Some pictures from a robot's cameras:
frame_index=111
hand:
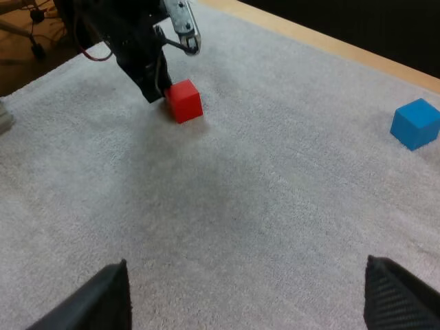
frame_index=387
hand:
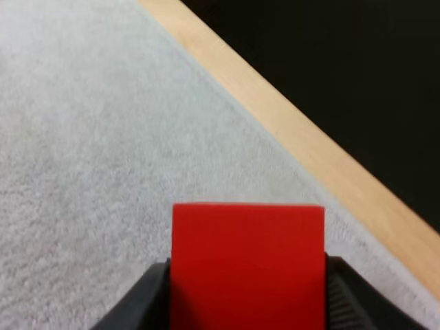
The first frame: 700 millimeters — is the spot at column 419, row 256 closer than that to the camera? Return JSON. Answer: {"value": true}
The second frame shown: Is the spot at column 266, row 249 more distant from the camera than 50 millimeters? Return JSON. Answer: {"value": true}
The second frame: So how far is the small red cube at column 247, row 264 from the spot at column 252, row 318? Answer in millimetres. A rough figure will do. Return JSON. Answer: {"value_mm": 13}
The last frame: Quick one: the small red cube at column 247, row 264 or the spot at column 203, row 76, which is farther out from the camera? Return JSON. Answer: {"value": "spot at column 203, row 76"}
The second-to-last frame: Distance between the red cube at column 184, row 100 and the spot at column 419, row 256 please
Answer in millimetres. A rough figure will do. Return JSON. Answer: {"value_mm": 344}
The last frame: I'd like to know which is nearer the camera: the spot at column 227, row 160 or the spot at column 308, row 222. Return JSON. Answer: {"value": "spot at column 308, row 222"}
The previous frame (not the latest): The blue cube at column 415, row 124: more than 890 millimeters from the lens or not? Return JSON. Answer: {"value": false}
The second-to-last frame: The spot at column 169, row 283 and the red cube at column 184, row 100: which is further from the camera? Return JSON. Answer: {"value": "red cube at column 184, row 100"}
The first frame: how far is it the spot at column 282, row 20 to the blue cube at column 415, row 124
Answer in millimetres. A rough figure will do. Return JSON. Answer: {"value_mm": 342}
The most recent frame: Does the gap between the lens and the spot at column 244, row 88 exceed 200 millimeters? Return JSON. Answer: {"value": true}
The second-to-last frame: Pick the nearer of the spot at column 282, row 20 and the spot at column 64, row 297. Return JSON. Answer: {"value": "spot at column 64, row 297"}
